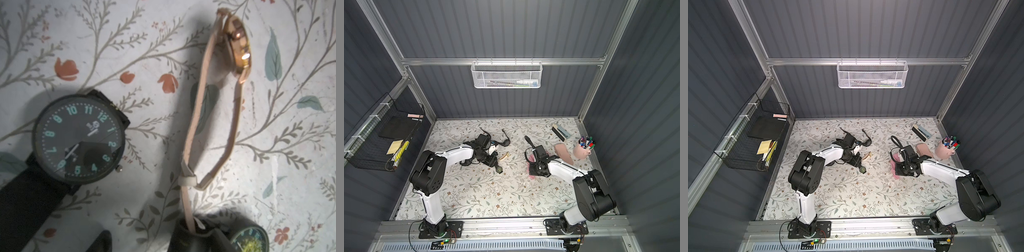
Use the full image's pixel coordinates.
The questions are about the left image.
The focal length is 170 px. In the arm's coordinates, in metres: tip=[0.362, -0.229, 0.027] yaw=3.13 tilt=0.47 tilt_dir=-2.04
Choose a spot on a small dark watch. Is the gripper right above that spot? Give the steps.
Small dark watch: at (251, 248)
Spot straight below the gripper: (155, 228)
Offset right in the image ~ 0.062 m
Offset up in the image ~ -0.015 m
Image right, in the arm's axes = (cos(yaw), sin(yaw)) = (cos(3.13), sin(3.13)) = (-1.000, 0.012)
Image up, in the arm's axes = (-sin(yaw), cos(yaw)) = (-0.012, -1.000)
Move = offset right * image right + offset up * image up = 0.062 * (-1.000, 0.012) + (-0.015) * (-0.012, -1.000) = (-0.062, 0.016) m
Goal = tip + move = (0.362, -0.229) + (-0.062, 0.016) = (0.300, -0.213) m
Length of the move = sqrt((-0.062)**2 + 0.016**2) = 0.064 m
Lined up (within 0.02 m)? 0.064 >= 0.02, so no
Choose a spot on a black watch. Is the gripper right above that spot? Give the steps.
Black watch: at (77, 142)
Spot straight below the gripper: (155, 228)
Offset right in the image ~ -0.041 m
Offset up in the image ~ 0.052 m
Image right, in the arm's axes = (cos(yaw), sin(yaw)) = (cos(3.13), sin(3.13)) = (-1.000, 0.012)
Image up, in the arm's axes = (-sin(yaw), cos(yaw)) = (-0.012, -1.000)
Move = offset right * image right + offset up * image up = -0.041 * (-1.000, 0.012) + 0.052 * (-0.012, -1.000) = (0.040, -0.052) m
Goal = tip + move = (0.362, -0.229) + (0.040, -0.052) = (0.402, -0.281) m
Length of the move = sqrt(0.040**2 + (-0.052)**2) = 0.066 m
Lined up (within 0.02 m)? 0.066 >= 0.02, so no
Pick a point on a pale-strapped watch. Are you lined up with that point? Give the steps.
Pale-strapped watch: at (237, 47)
Spot straight below the gripper: (155, 228)
Offset right in the image ~ 0.036 m
Offset up in the image ~ 0.094 m
Image right, in the arm's axes = (cos(yaw), sin(yaw)) = (cos(3.13), sin(3.13)) = (-1.000, 0.012)
Image up, in the arm's axes = (-sin(yaw), cos(yaw)) = (-0.012, -1.000)
Move = offset right * image right + offset up * image up = 0.036 * (-1.000, 0.012) + 0.094 * (-0.012, -1.000) = (-0.037, -0.094) m
Goal = tip + move = (0.362, -0.229) + (-0.037, -0.094) = (0.325, -0.323) m
Length of the move = sqrt((-0.037)**2 + (-0.094)**2) = 0.101 m
Lined up (within 0.02 m)? 0.101 >= 0.02, so no
